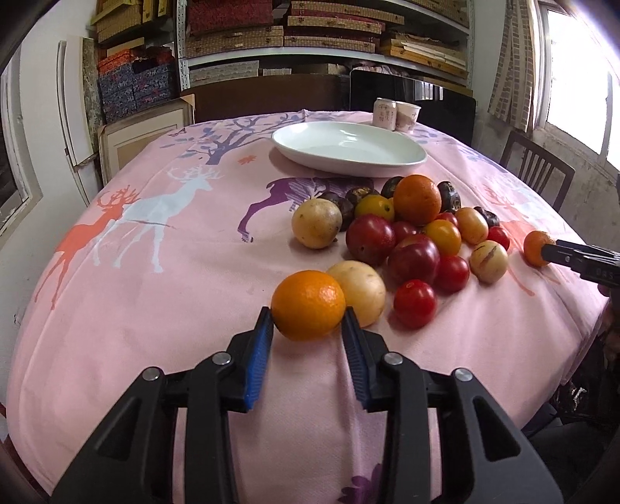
Question: Horizontally speaking, does the red tomato at (414, 300) need to move left or right to be in the middle of the image?
Answer: Left

Question: In the camera view, which way is the orange at (309, 303) from the red tomato at (414, 300): left or right?
Answer: Left

Question: Relative to the photo, should the white plate at (334, 147) be pushed down or up so it arrives at the pale yellow round fruit at (362, 286)?
Answer: Down

Question: Is the orange at (309, 303) narrow enough for the jaws at an opening of 2 centimeters? True or false?
Answer: False

Question: The white plate at (334, 147) doesn't move. Which direction in the frame, up or down, does the red tomato at (414, 300) have to travel to reach it?
Answer: Up

